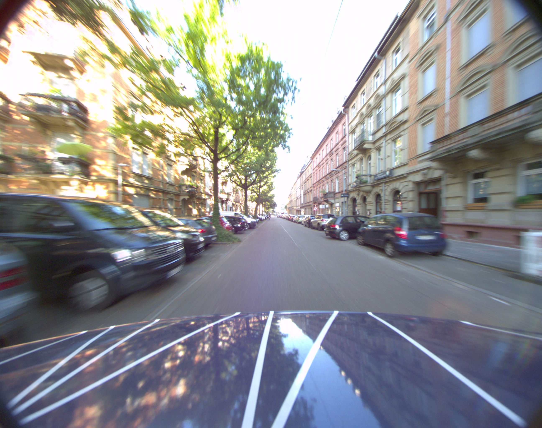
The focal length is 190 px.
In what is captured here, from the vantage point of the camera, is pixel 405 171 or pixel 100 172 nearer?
pixel 100 172

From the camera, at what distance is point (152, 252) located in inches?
140

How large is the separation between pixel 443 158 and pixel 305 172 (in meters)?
49.0

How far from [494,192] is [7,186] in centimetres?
2435

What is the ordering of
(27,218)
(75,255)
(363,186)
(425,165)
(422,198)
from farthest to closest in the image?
(363,186)
(422,198)
(425,165)
(27,218)
(75,255)

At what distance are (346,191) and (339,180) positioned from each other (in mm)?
3298

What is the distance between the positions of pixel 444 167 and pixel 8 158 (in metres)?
23.1

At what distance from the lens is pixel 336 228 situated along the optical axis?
11076mm

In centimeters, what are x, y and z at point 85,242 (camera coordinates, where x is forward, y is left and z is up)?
(304, 298, -42)

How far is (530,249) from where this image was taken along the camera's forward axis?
424 centimetres

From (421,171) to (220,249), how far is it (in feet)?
43.2

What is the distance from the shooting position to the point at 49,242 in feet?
9.26

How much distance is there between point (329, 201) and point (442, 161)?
2237cm

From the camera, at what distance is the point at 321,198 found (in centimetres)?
3832

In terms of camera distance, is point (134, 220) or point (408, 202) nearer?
point (134, 220)

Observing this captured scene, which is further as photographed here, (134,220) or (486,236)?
(486,236)

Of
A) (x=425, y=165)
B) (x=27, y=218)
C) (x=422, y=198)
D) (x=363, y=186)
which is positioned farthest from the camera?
(x=363, y=186)

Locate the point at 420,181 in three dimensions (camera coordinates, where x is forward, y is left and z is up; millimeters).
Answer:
(12370, -9671, 2215)

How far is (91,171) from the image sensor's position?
11.8m

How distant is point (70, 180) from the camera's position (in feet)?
35.2

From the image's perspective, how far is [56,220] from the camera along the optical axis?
9.78 feet

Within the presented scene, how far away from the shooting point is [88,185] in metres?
11.8

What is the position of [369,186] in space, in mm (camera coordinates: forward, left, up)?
(18130, -9267, 2842)
